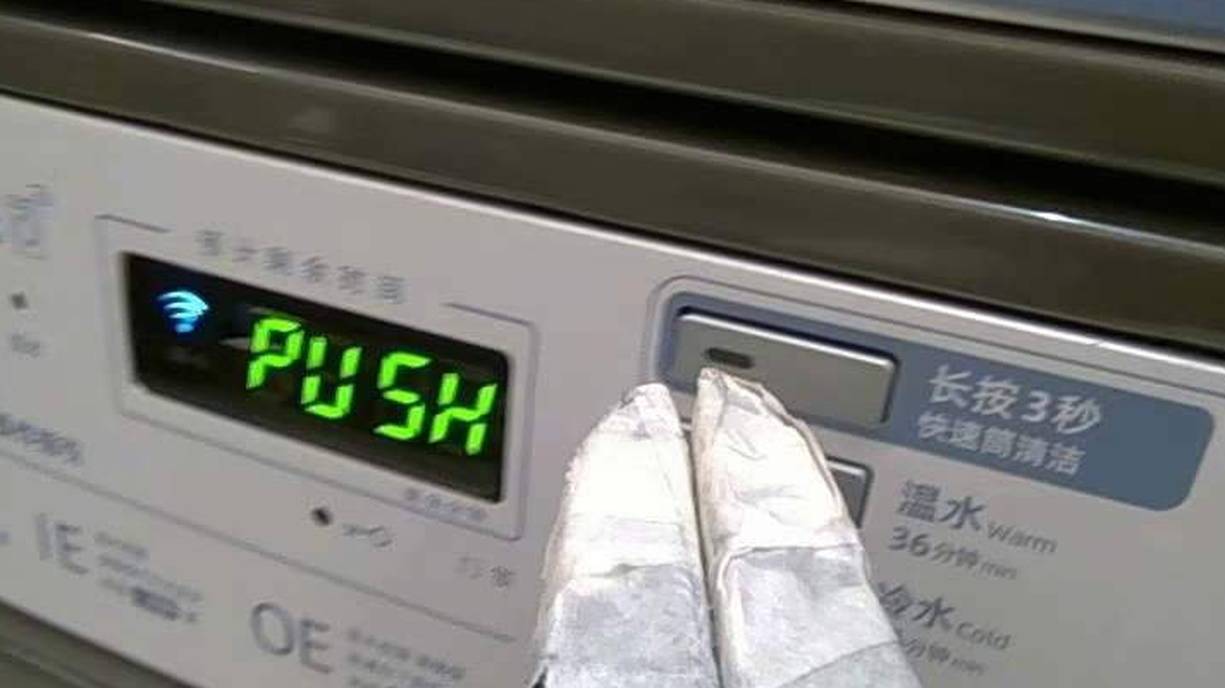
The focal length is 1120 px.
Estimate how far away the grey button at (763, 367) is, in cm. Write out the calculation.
Actual span ≈ 3.0 cm
Endpoints: (671, 346), (888, 396)
Span in pixels = √((888 − 671)² + (396 − 346)²) = 223 px
Distance from the camera = focal length × actual span / span in pixels = 1120 × 3.0 / 223 = 15.1 cm
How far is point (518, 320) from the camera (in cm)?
15.8
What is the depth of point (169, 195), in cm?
17.4
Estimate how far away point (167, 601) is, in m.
0.21
